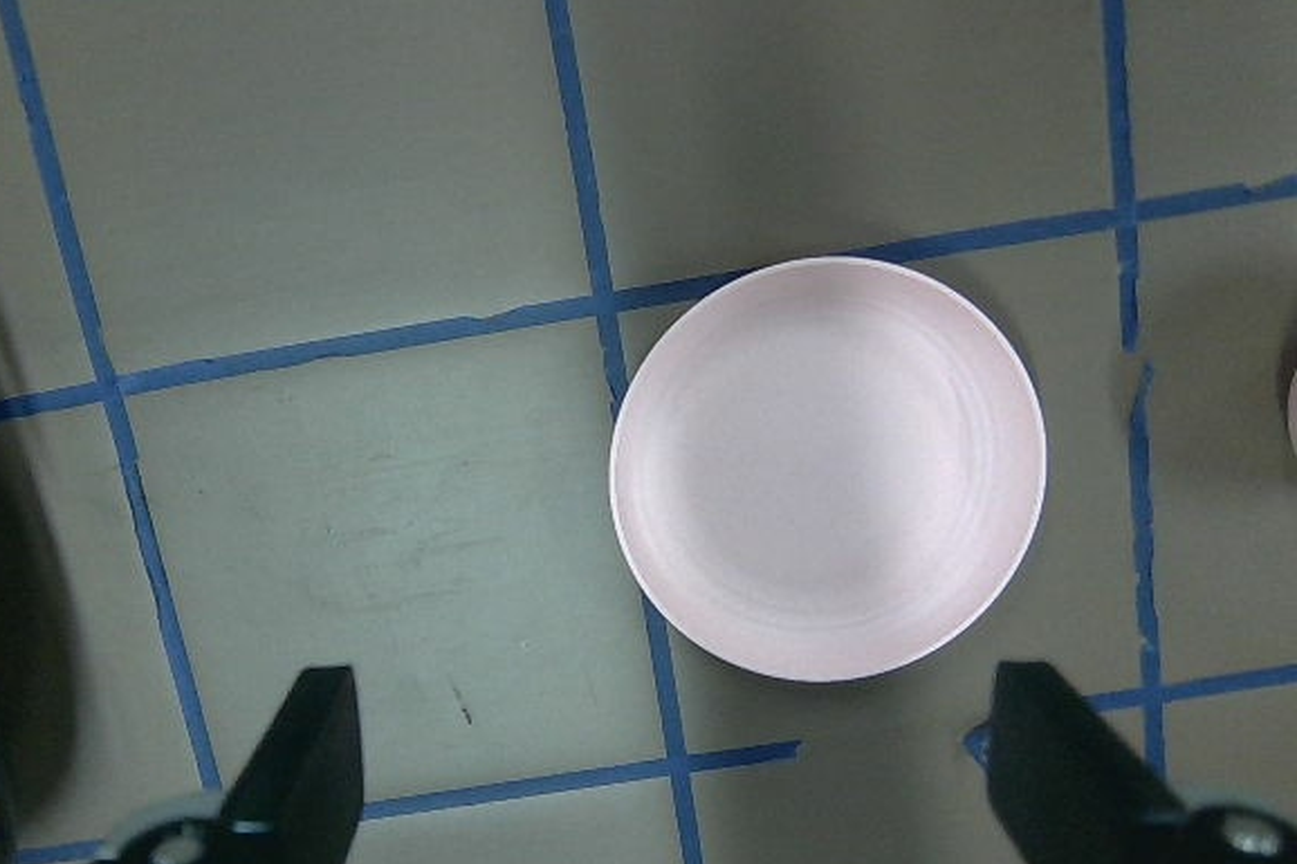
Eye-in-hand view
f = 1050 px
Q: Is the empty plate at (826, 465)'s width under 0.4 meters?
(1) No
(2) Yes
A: 2
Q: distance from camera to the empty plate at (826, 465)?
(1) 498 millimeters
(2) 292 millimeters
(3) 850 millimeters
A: 1
